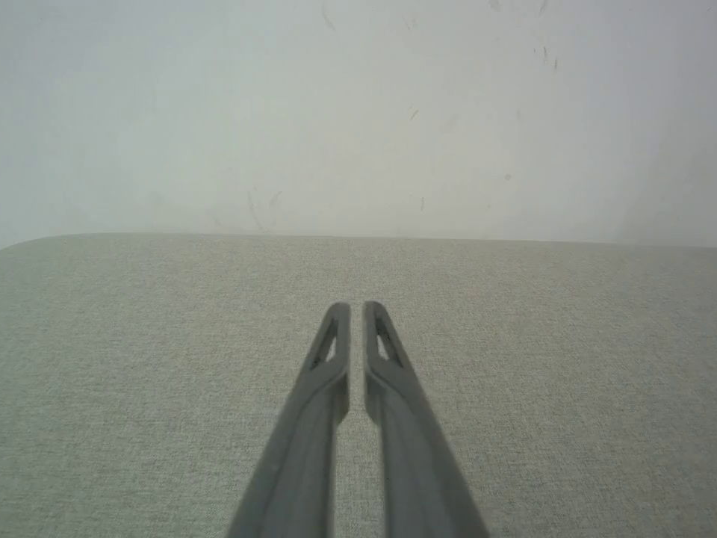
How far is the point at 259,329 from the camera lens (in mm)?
281

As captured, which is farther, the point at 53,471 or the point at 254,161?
the point at 254,161

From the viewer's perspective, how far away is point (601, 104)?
0.501 m

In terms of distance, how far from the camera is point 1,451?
19.7 centimetres

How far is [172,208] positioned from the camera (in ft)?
1.944

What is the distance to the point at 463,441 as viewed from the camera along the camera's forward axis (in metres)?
0.205

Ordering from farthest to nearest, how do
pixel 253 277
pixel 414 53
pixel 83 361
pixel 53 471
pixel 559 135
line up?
1. pixel 559 135
2. pixel 414 53
3. pixel 253 277
4. pixel 83 361
5. pixel 53 471

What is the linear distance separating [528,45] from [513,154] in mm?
145

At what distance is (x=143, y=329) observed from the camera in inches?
11.14

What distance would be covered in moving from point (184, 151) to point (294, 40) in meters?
0.225

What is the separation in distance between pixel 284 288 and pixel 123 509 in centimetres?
19.1

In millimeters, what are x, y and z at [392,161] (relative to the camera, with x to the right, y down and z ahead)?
(50, -160, 547)

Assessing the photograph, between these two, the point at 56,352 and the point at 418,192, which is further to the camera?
the point at 418,192

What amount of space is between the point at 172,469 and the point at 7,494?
0.080m

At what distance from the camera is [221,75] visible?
48.1 cm

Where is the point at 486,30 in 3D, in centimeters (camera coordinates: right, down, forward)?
(16.2, -30.3, 44.9)

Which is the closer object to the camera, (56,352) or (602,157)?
(56,352)

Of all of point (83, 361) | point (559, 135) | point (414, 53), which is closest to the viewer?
point (83, 361)

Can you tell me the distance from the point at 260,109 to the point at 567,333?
1.515 feet

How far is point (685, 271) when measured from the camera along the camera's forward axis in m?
0.365

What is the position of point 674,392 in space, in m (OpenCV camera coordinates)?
(0.207, 0.082, 0.231)

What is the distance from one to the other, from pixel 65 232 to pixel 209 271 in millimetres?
433

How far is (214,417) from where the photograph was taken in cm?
21.7
